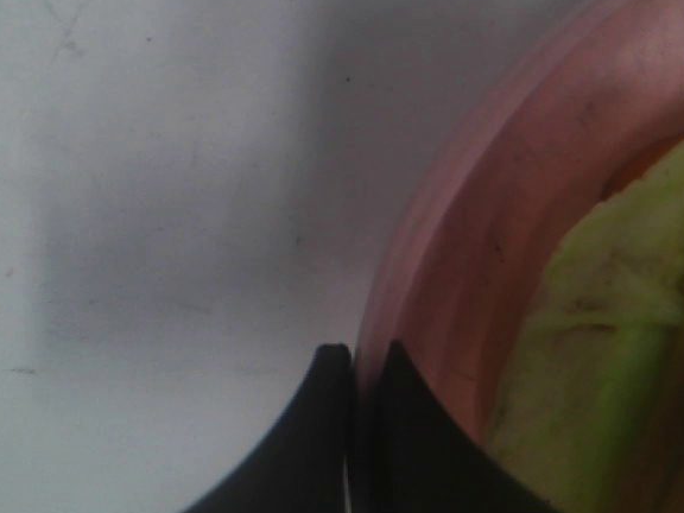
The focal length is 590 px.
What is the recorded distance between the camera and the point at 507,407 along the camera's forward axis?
5.10 inches

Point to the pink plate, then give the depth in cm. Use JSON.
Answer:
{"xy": [450, 244], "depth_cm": 12.4}

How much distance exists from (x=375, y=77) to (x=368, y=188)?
29 mm

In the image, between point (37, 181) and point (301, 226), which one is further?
point (301, 226)

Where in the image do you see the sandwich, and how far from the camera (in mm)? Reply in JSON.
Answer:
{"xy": [616, 363], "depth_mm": 123}

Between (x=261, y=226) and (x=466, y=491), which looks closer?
(x=466, y=491)

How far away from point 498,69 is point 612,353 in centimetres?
8.3

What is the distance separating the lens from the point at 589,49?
12.1 cm

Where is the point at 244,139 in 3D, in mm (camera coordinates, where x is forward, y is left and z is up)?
(148, 25, 29)

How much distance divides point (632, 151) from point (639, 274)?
27mm

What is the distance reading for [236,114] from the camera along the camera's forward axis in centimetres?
14.6

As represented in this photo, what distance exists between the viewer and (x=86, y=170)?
14.0cm

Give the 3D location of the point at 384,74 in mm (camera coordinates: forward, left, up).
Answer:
(153, -11, 48)

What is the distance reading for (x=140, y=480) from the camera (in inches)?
6.66

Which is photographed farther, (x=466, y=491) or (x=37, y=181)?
(x=37, y=181)

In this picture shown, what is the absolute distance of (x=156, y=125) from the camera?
142 mm

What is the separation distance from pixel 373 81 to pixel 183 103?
0.05 m

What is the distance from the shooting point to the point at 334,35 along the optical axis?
147mm

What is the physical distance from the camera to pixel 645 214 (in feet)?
0.41
